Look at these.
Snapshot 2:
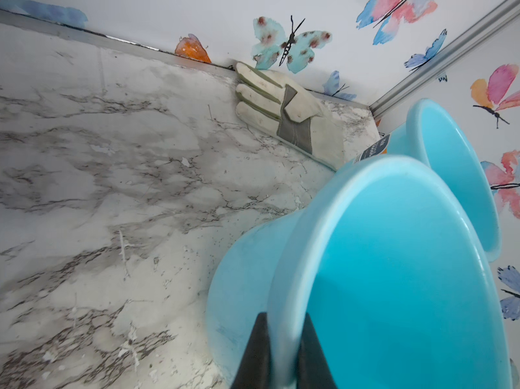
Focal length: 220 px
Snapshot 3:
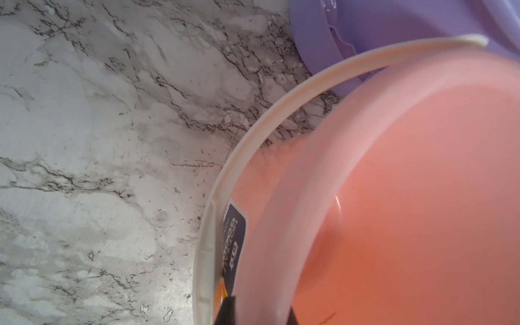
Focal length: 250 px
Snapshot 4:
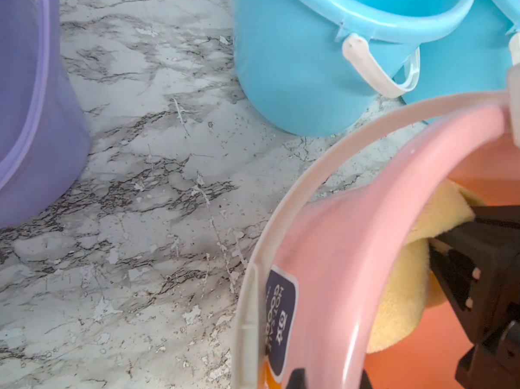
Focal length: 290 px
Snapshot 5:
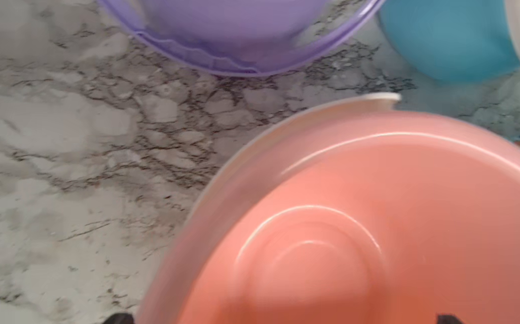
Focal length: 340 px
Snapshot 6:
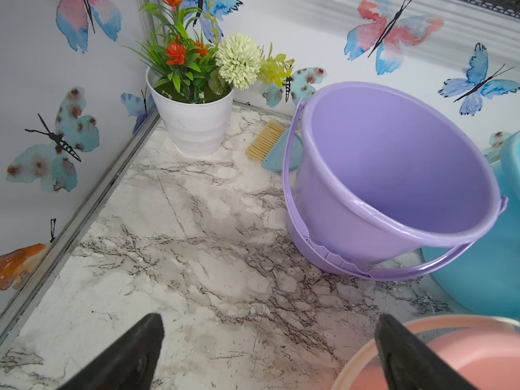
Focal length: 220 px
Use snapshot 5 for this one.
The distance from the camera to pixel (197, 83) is 30.7cm.
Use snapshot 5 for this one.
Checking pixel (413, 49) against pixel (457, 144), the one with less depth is pixel (457, 144).
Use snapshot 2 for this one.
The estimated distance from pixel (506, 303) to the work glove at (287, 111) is 62.5cm.
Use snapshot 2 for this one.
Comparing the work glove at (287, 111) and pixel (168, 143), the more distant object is the work glove at (287, 111).
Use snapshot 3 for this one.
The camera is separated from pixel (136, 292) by 21.9cm.
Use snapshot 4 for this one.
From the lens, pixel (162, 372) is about 25.5cm away.
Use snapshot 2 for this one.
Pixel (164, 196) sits 26.7cm from the camera.
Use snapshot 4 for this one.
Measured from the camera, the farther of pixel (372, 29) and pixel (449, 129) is pixel (372, 29).
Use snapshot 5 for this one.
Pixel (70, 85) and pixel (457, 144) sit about 29.3cm from each other.
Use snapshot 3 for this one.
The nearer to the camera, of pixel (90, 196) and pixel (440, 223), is pixel (440, 223).
